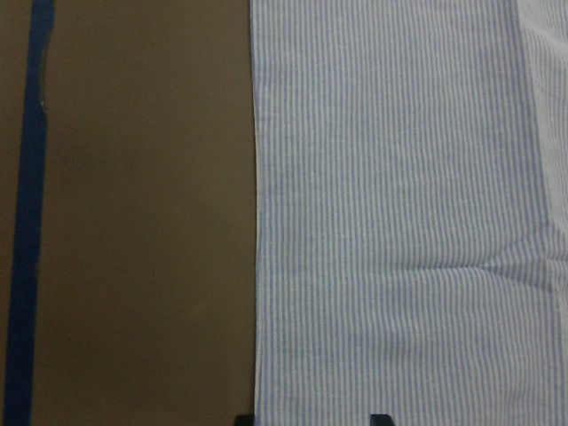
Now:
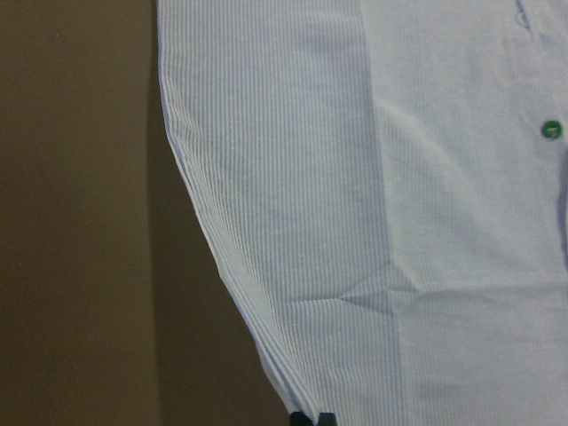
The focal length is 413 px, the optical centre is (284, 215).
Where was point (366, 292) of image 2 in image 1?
[516, 260]
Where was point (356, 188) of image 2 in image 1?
[499, 130]
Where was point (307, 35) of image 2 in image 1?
out of view
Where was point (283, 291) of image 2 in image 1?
[411, 256]
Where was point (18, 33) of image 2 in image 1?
out of view
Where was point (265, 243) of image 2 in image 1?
[386, 198]
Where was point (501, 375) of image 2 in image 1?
out of view
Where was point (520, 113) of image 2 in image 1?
out of view
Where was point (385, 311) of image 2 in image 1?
[541, 286]
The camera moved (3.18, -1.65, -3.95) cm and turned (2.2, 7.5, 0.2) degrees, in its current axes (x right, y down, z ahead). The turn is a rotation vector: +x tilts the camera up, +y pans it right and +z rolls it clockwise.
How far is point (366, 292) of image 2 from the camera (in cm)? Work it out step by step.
In image 1: (516, 260)
Lens distortion: small
Without the rotation = (516, 260) rotated by (-2.2, -7.5, -0.2) degrees = (450, 272)
Shift in x = 450 - 366 = 84 px
Pixels from centre = 450 - 284 = 166 px
Depth = (focal length * move right - pixels from centre * move ahead) / shift = (413 * 3.18 - 166 * (-3.95)) / 84 = (1313.34 - (-655.7)) / 84 = 1969.04 / 84 = 23.4 cm
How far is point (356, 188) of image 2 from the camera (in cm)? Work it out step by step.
In image 1: (499, 130)
Lens distortion: small
Without the rotation = (499, 130) rotated by (-2.2, -7.5, -0.2) degrees = (433, 150)
Shift in x = 433 - 356 = 77 px
Pixels from centre = 433 - 284 = 149 px
Depth = (focal length * move right - pixels from centre * move ahead) / shift = (413 * 3.18 - 149 * (-3.95)) / 77 = (1313.34 - (-588.55)) / 77 = 1901.89 / 77 = 24.7 cm
